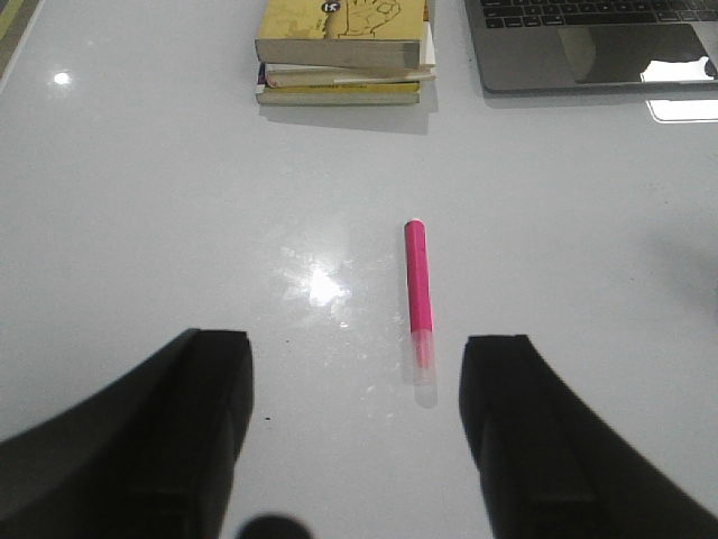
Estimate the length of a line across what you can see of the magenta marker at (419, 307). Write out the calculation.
Real size ~ 12.4 cm
Opposite edges: (413, 219), (425, 382)
Apparent size = sqrt((425 - 413)**2 + (382 - 219)**2) = 163 px
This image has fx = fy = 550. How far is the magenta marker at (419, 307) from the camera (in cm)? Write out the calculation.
Distance from the camera = focal length * real size / apparent size = 550 * 12.4 / 163 = 41.8 cm
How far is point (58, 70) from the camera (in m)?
0.560
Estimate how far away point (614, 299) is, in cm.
40.4
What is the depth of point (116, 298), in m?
0.413
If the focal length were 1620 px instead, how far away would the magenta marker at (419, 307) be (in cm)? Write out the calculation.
Distance from the camera = focal length * real size / apparent size = 1620 * 12.4 / 163 = 123.2 cm
